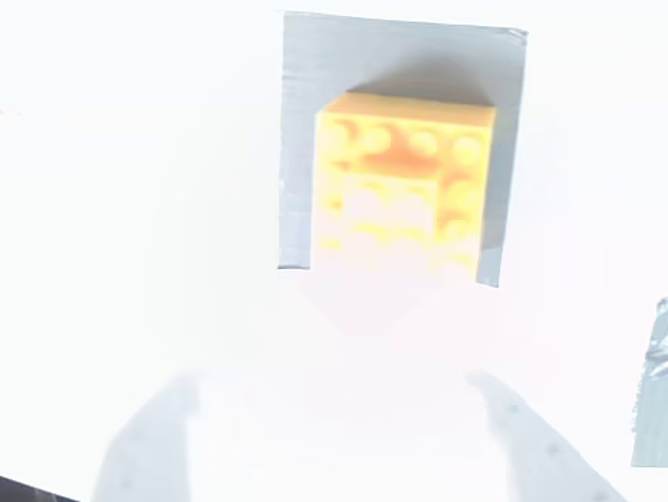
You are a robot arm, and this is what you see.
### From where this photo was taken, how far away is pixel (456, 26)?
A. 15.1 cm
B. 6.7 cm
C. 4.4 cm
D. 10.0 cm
A

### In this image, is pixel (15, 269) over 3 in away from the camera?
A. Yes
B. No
A

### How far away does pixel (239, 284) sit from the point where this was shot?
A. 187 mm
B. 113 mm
A

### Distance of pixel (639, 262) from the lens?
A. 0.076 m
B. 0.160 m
B

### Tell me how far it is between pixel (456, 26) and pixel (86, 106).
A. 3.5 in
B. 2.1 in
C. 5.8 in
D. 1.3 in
A

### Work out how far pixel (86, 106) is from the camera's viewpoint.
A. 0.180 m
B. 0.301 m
A

